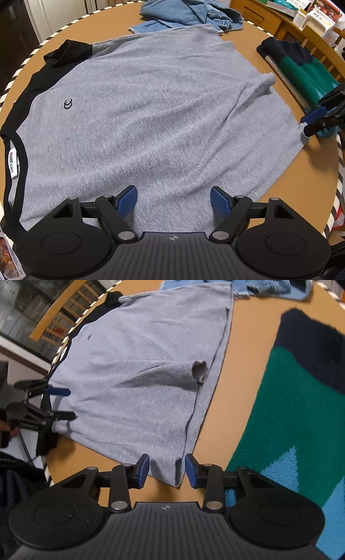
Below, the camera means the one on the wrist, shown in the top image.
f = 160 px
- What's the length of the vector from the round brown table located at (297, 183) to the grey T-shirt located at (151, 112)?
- 23.3 centimetres
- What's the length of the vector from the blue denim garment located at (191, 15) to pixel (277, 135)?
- 33.3 centimetres
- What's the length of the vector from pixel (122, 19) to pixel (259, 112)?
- 42.9 centimetres
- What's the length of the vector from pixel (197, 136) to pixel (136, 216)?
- 11.4 centimetres
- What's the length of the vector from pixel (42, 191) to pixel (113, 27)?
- 39.5 centimetres
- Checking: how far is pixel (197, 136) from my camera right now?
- It's about 19.1 centimetres away.
